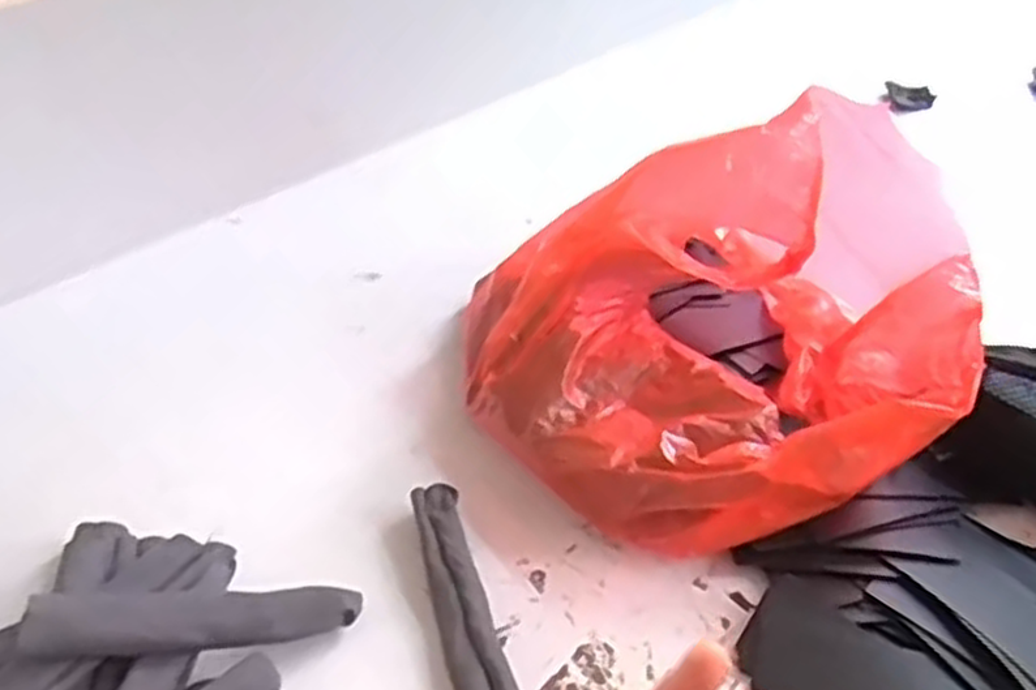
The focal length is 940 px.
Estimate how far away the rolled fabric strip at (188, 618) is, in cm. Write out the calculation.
Edge pixels: (16, 626), (356, 618)
True size: about 20.4 cm
Apparent size = sqrt((356 - 16)^2 + (626 - 618)^2) = 340 px
Depth = focal length * true size / apparent size = 940 * 20.4 / 340 = 56.4 cm
